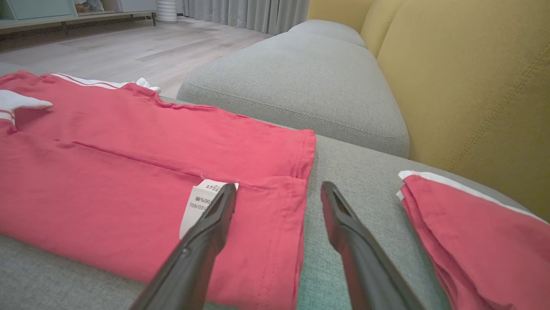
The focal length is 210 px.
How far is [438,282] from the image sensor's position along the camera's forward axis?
14.7cm

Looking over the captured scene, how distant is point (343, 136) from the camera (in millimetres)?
426

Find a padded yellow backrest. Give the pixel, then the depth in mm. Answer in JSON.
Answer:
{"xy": [472, 85], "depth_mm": 371}

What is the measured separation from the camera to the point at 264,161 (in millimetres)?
207

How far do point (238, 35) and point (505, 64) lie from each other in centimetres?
294.2

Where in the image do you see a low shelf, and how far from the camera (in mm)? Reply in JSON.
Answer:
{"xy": [64, 19], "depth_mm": 1533}

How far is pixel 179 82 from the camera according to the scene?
1.296 m

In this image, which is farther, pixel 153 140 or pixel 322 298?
pixel 153 140

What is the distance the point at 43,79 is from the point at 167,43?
2084 millimetres

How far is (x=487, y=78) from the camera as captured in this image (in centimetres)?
34.4

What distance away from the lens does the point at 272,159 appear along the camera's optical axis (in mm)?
209

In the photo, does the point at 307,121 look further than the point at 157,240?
Yes

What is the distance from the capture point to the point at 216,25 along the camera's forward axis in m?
3.055

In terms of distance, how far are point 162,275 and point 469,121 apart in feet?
1.668

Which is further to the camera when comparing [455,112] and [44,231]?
[455,112]

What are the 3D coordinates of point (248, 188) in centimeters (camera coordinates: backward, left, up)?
(-16.8, 2.1, -1.3)

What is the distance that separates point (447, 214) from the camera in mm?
161

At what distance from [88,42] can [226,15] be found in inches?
83.20

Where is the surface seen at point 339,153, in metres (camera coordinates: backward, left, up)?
(-0.268, -0.081, 0.023)
